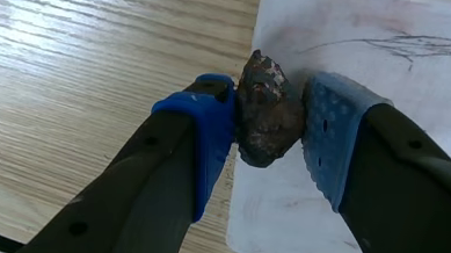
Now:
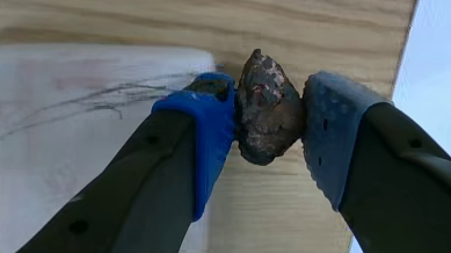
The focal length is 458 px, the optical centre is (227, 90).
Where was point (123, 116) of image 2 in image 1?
[413, 67]
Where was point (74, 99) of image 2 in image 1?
[368, 39]
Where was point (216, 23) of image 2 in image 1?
out of view
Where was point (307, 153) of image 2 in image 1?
on the gripper
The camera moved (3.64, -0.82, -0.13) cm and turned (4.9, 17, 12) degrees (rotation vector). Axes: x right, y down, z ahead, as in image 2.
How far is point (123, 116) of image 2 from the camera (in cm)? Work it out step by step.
Same point in image 1: (413, 67)
Lens distortion: small
Corrected for the turn = (413, 67) rotated by (-4.9, -17, -12) degrees = (264, 85)
Parallax in x = 264 − 123 = 141 px
Pixels from centre = 264 − 227 = 37 px
Depth = (focal length × move right − pixels from centre × move ahead) / parallax = (458 × 3.64 − 37 × (-0.13)) / 141 = (1667.12 − (-4.81)) / 141 = 1671.93 / 141 = 11.9 cm
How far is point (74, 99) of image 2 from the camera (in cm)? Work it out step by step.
Same point in image 1: (368, 39)
Lens distortion: small
Corrected for the turn = (368, 39) rotated by (-4.9, -17, -12) degrees = (219, 67)
Parallax in x = 219 − 74 = 145 px
Pixels from centre = 219 − 227 = -8 px
Depth = (focal length × move right − pixels from centre × move ahead) / parallax = (458 × 3.64 − (-8) × (-0.13)) / 145 = (1667.12 − 1.04) / 145 = 1666.08 / 145 = 11.5 cm
